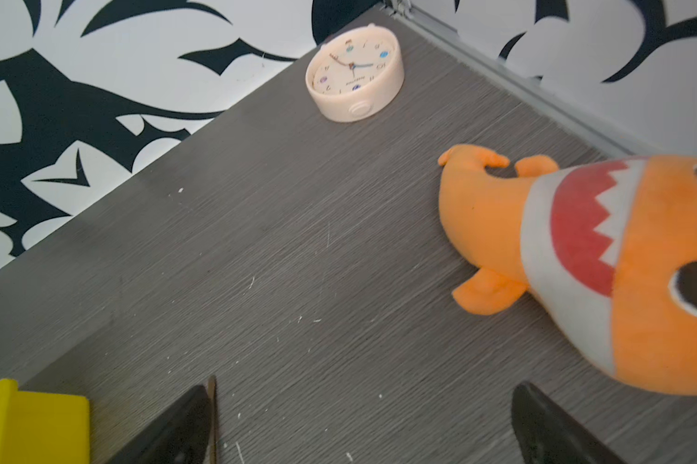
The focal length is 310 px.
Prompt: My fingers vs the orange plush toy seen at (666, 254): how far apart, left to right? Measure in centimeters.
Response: right 12.1 centimeters

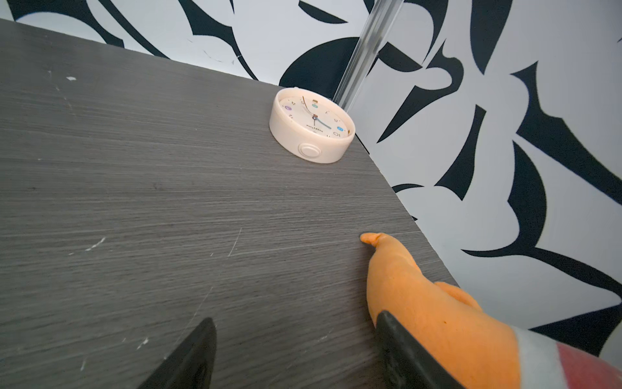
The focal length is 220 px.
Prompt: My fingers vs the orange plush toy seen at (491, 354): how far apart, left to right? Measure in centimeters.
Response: right 9.6 centimeters

